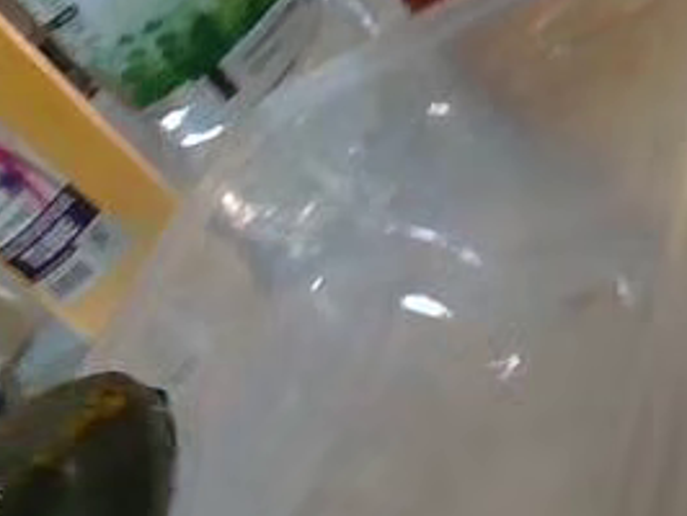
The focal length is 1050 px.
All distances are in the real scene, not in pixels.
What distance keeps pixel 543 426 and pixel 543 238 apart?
44 millimetres

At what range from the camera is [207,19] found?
22.8cm

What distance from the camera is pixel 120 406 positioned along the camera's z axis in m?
0.088

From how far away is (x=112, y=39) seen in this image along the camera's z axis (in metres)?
0.228

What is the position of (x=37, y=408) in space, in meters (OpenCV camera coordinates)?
(-0.024, 0.012, 0.084)

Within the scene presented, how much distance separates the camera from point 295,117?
240mm

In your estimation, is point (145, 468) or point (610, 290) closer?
point (145, 468)

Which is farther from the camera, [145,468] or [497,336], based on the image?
[497,336]

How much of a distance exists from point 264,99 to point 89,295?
0.081 metres

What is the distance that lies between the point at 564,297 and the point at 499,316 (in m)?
0.013

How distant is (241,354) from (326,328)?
1.00 inches

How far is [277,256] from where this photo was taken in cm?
23.5

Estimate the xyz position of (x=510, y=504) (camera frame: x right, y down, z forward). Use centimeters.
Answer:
(2.2, 3.3, 13.6)

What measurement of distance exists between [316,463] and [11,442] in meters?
0.103

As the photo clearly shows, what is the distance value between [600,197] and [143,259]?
0.149m

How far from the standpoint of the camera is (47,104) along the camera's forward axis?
27.8 centimetres

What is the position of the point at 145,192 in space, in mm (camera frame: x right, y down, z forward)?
(-53, -17, 291)

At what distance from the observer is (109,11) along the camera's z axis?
0.225 meters

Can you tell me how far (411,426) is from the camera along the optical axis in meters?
0.164

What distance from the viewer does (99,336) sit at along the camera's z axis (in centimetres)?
28.4
